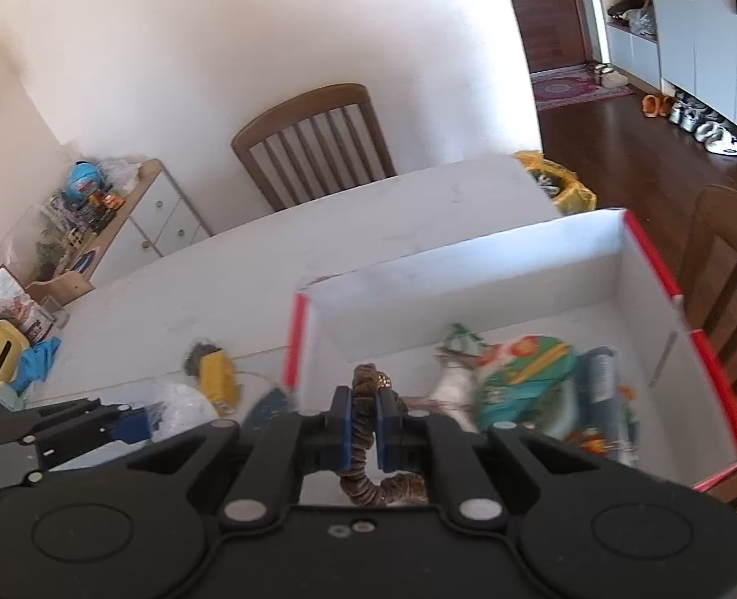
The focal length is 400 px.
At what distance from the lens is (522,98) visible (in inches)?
44.31

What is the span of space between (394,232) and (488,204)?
12.8 centimetres

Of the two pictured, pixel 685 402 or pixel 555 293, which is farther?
pixel 555 293

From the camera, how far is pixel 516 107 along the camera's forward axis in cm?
115.3

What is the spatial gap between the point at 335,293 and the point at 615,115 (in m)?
2.337

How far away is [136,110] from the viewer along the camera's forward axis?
1.082m

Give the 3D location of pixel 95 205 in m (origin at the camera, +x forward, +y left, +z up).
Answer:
(1.073, 0.908, 0.316)

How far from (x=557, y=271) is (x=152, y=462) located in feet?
1.049

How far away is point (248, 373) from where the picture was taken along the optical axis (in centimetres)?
44.2

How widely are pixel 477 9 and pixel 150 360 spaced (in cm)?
121.1

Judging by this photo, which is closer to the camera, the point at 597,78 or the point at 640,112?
the point at 640,112

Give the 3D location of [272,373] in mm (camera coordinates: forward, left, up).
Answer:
(429, 106, -82)

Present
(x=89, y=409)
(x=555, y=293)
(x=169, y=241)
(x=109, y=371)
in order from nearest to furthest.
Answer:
(x=89, y=409) → (x=555, y=293) → (x=109, y=371) → (x=169, y=241)

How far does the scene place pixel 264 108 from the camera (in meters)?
1.142

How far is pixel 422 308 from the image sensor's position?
343 mm

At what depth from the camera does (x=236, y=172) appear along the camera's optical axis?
4.272ft

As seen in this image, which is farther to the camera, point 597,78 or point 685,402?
point 597,78

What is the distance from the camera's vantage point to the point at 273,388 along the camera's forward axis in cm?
41.5

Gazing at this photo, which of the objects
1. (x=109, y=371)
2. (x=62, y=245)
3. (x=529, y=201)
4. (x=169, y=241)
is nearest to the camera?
(x=529, y=201)

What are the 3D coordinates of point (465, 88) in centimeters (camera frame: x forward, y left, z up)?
(111.0, -30.7, 66.9)

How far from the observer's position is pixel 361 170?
1.250m

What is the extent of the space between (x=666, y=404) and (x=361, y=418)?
10.09 inches

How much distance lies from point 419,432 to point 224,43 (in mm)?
1270
